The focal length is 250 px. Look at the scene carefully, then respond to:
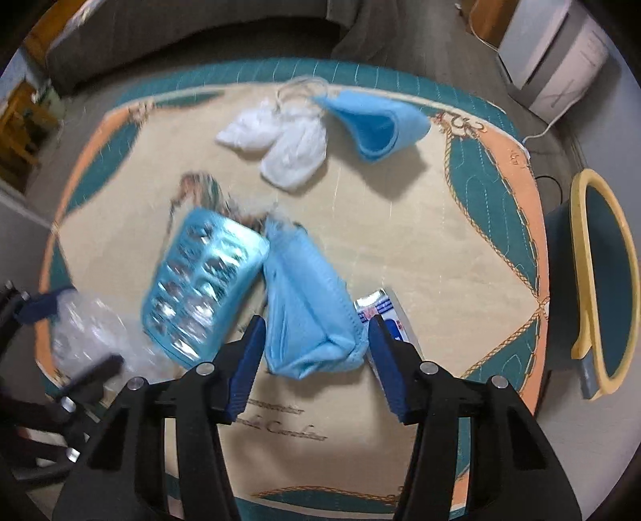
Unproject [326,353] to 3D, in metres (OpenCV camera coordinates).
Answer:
(0.004, 0.041, 0.106)

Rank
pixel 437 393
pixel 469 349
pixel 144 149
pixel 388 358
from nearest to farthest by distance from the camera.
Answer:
1. pixel 437 393
2. pixel 388 358
3. pixel 469 349
4. pixel 144 149

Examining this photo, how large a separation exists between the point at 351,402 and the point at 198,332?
0.10 metres

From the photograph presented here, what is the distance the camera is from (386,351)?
0.299ft

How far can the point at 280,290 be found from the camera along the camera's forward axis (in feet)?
0.39

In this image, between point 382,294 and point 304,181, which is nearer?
point 382,294

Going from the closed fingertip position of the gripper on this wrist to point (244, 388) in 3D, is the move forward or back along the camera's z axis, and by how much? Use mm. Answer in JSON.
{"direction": "back", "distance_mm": 49}

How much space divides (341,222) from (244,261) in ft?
0.21

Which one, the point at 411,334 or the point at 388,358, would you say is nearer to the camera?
the point at 388,358

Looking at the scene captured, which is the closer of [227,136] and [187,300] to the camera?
[187,300]

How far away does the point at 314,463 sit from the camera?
11.5 centimetres

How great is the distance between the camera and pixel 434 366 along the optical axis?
7.6 cm

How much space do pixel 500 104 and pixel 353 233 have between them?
817 millimetres

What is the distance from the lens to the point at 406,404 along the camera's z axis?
2.47 inches

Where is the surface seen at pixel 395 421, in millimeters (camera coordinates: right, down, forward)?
(47, 95, 120)

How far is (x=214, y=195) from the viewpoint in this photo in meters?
0.16

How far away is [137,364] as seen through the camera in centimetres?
13.1

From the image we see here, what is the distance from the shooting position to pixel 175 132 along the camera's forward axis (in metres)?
0.18

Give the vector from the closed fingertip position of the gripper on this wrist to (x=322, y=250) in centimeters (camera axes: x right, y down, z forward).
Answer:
(0.2, -4.4, 2.1)

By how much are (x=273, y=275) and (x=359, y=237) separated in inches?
2.35

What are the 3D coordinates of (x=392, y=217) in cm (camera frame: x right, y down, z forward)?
(4.8, -2.9, 15.3)

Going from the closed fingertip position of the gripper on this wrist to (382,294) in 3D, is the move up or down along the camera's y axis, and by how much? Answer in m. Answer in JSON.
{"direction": "up", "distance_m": 0.019}

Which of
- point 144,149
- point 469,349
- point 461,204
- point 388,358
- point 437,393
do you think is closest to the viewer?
point 437,393

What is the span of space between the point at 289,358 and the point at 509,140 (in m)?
0.26

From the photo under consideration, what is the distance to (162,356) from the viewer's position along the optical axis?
5.28 inches

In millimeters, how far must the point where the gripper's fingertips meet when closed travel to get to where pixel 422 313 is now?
62

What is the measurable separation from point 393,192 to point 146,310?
0.19m
